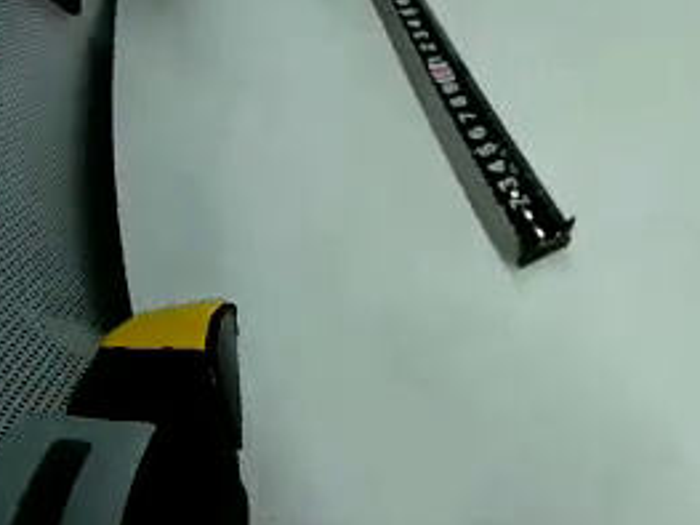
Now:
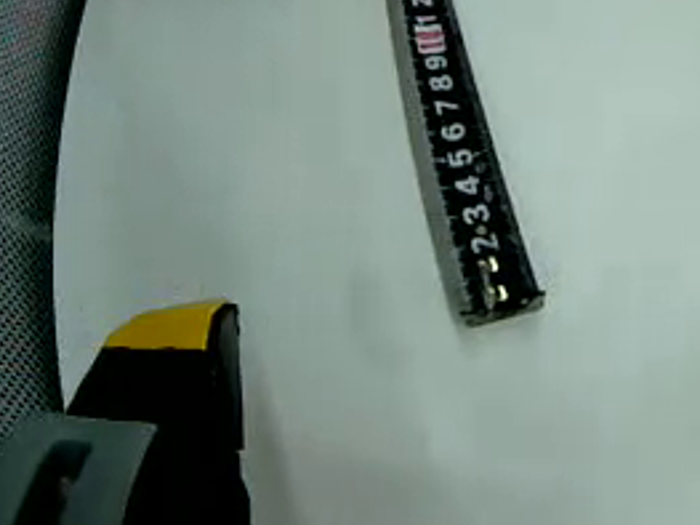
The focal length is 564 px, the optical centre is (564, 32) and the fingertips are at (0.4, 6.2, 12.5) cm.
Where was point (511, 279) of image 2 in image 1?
[545, 222]
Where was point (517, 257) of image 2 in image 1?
[547, 206]
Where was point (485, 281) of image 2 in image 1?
[526, 227]
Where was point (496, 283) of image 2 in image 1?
[534, 227]
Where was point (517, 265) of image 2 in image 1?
[548, 211]
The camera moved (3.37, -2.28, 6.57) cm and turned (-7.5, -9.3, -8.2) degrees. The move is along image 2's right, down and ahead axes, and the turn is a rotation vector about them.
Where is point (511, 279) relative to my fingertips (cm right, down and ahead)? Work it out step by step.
In image 1: (545, 222)
Lens distortion: noticeable, but triangulation still works here
Without the rotation = (545, 222) rotated by (7.5, 9.3, 8.2) degrees = (615, 146)
Parallax in y = 146 - 279 = -133 px
Pixels from centre = 146 - 32 = 114 px
Depth = (focal length * move down - pixels from centre * move ahead) / parallax = (564 * (-2.28) - 114 * 6.57) / (-133) = (-1285.92 - 748.98) / (-133) = -2034.9 / (-133) = 15.3 cm
Right of the camera ~ -1.5 cm
Down from the camera ~ 7.2 cm
From the fingertips = (right, down, depth) - fingertips = (-1.5, 7.2, 15.3) - (0.4, 6.2, 12.5) = (-1.9, 1.0, 2.8) cm
If I closed now, would that point be between the fingertips? no
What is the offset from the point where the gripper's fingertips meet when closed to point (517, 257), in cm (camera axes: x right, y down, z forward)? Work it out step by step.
In image 1: (547, 206)
Lens distortion: small
Without the rotation = (547, 206) rotated by (7.5, 9.3, 8.2) degrees = (619, 131)
Parallax in y = 131 - 257 = -126 px
Pixels from centre = 131 - 32 = 99 px
Depth = (focal length * move down - pixels from centre * move ahead) / parallax = (564 * (-2.28) - 99 * 6.57) / (-126) = (-1285.92 - 650.43) / (-126) = -1936.35 / (-126) = 15.4 cm
Right of the camera ~ -1.3 cm
Down from the camera ~ 6.5 cm
From the fingertips = (right, down, depth) - fingertips = (-1.3, 6.5, 15.4) - (0.4, 6.2, 12.5) = (-1.7, 0.3, 2.9) cm
If I closed now, would that point be between the fingertips? no
